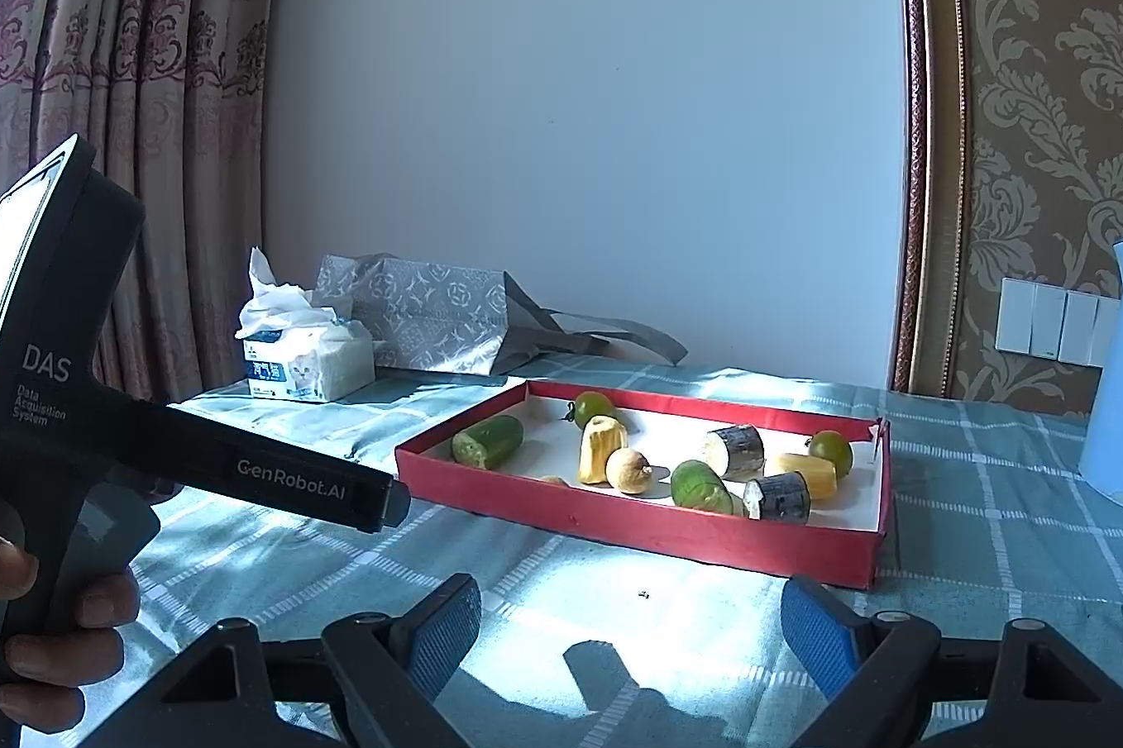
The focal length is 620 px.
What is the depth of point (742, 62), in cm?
73.0
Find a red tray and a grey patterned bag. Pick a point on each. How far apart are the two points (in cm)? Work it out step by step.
Red tray: at (833, 555), depth: about 30.6 cm
Grey patterned bag: at (461, 320), depth: about 66.5 cm
Offset across the image: about 35.2 cm
Depth offset = 66.5 - 30.6 = 35.9 cm
Distance = sqrt(offset across the image^2 + depth offset^2) = sqrt(35.2^2 + 35.9^2) = 50.3 cm
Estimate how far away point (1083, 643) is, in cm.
24.7
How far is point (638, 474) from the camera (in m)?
0.406
